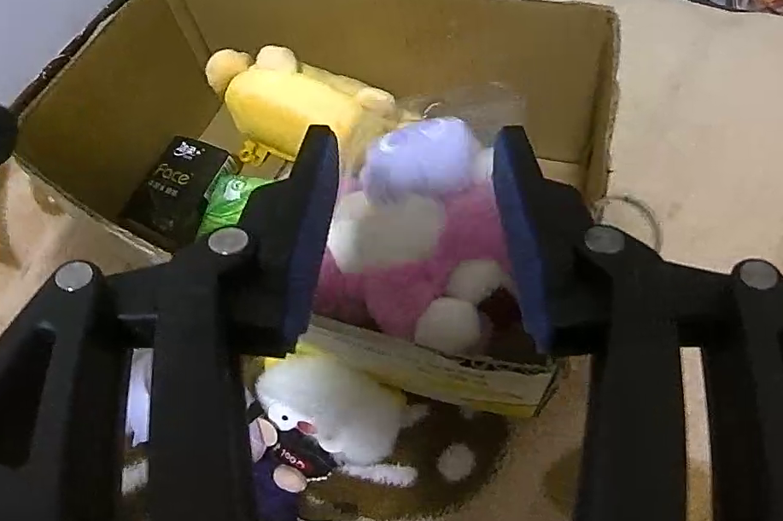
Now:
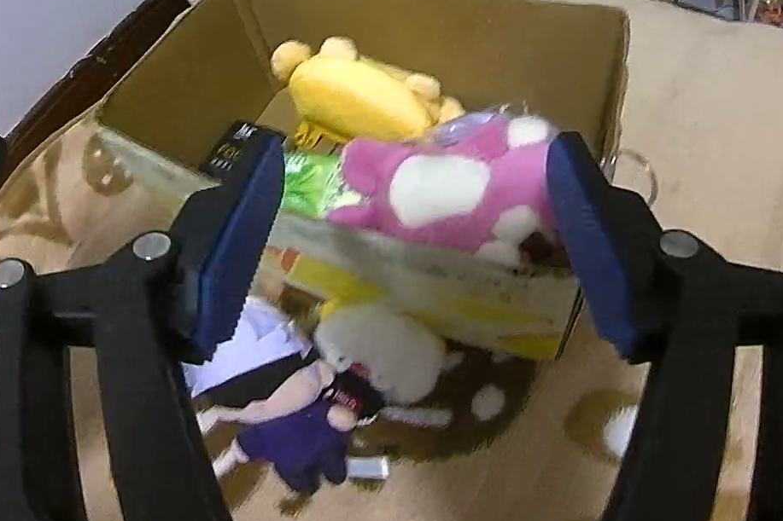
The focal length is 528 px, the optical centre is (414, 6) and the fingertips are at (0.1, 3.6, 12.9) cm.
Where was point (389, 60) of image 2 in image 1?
[338, 70]
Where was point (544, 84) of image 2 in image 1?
[522, 94]
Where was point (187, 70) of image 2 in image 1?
[118, 82]
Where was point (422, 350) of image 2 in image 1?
[378, 405]
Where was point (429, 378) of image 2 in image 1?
[387, 435]
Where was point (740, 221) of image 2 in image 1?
[749, 238]
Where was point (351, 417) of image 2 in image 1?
[300, 478]
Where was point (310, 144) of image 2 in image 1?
[257, 162]
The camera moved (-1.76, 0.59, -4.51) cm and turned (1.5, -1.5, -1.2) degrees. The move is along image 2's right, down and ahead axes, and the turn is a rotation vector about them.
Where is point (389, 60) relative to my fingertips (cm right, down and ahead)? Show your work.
Match in image 1: (338, 70)
Lens distortion: small
With the camera's turn undone = (338, 70) rotated by (-1.5, 1.5, 1.2) degrees = (350, 82)
Disparity in x = 350 - 389 = -39 px
Pixels from centre = 350 - 414 = -64 px
Depth = (focal length * move right - pixels from centre * move ahead) / disparity = (528 * (-1.76) - (-64) * (-4.51)) / (-39) = (-929.28 - 288.64) / (-39) = -1217.92 / (-39) = 31.2 cm
Right of the camera = (x - centre x) * depth / focal length = (389 - 414) * 31.2 / 528 = -1.5 cm
Down from the camera = (y - centre y) * depth / focal length = (60 - 6) * 31.2 / 528 = 3.2 cm
Offset = (right, down, depth) - fingertips = (-1.5, 3.2, 31.2) - (0.1, 3.6, 12.9) = (-1.6, -0.4, 18.3) cm
Would closing now pinch that exact spot? no
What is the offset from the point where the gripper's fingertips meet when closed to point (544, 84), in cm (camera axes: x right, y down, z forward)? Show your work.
Match in image 1: (522, 94)
Lens distortion: small
With the camera's turn undone = (522, 94) rotated by (-1.5, 1.5, 1.2) degrees = (535, 111)
Disparity in y = 111 - 84 = 27 px
Pixels from centre = 111 - 6 = 105 px
Depth = (focal length * move down - pixels from centre * move ahead) / disparity = (528 * 0.59 - 105 * (-4.51)) / 27 = (311.52 - (-473.55)) / 27 = 785.07 / 27 = 29.1 cm
Right of the camera ≈ 7.4 cm
Down from the camera ≈ 4.4 cm
Offset = (right, down, depth) - fingertips = (7.4, 4.4, 29.1) - (0.1, 3.6, 12.9) = (7.3, 0.8, 16.2) cm
Would closing now pinch that exact spot? no
